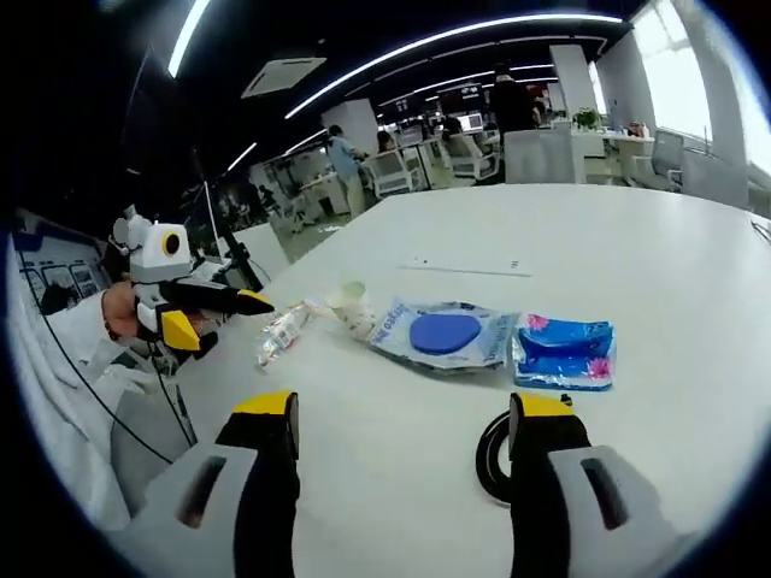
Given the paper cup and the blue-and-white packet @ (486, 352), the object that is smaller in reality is the paper cup.
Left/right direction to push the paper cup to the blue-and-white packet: right.
